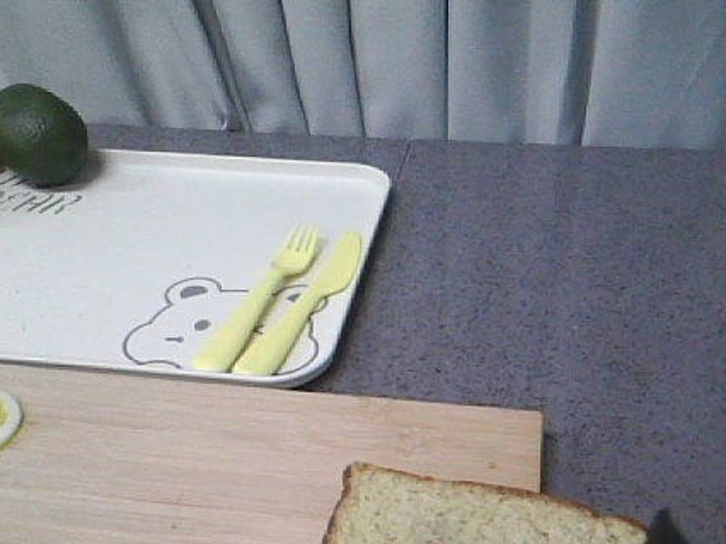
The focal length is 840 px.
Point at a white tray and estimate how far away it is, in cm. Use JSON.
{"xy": [108, 272], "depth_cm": 55.6}
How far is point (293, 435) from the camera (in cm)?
41.8
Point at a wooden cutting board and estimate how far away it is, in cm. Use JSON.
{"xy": [132, 473], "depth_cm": 40.1}
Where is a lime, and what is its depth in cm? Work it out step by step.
Location: (36, 132)
Edge pixels: (12, 168), (59, 99)
Span in the image = √((59 - 12)² + (168 - 99)²) = 83 px
Physical span ≈ 6.1 cm
Distance = focal length · physical span / span in the image = 840 · 6.1 / 83 = 61.7 cm
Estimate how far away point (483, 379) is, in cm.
47.3
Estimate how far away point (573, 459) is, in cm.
42.5
